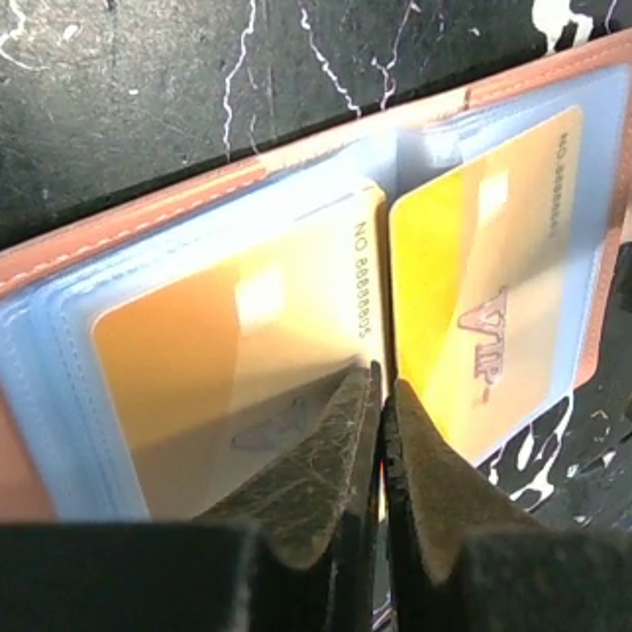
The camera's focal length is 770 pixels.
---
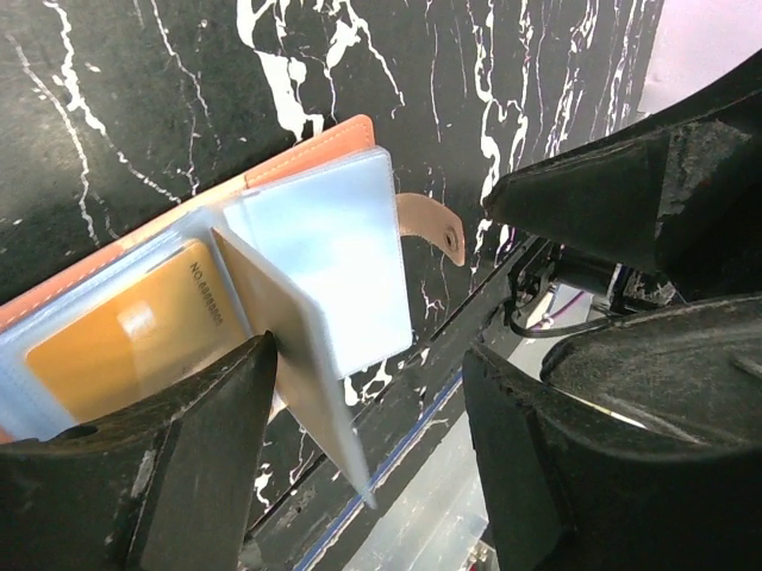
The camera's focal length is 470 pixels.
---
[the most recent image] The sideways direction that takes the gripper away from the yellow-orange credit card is right.
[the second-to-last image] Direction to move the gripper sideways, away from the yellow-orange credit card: left.
